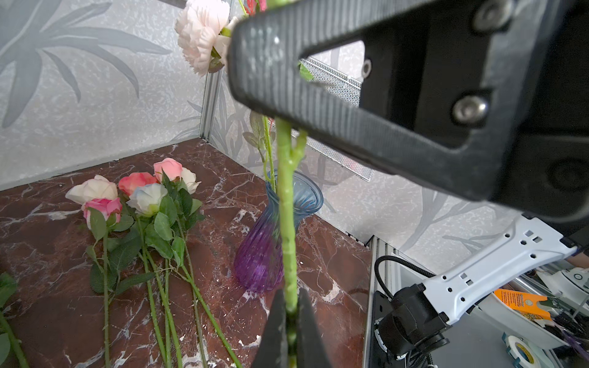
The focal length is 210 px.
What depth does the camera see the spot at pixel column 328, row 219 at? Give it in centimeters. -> roughly 76 cm
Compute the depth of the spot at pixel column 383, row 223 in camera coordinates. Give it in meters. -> roughly 0.69 m
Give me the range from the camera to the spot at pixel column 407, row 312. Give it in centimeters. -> roughly 36 cm
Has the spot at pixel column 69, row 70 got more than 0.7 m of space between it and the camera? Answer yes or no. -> no
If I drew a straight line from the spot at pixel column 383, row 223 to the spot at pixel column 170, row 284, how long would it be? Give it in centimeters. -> roughly 61 cm
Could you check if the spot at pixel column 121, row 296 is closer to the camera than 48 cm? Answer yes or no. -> yes
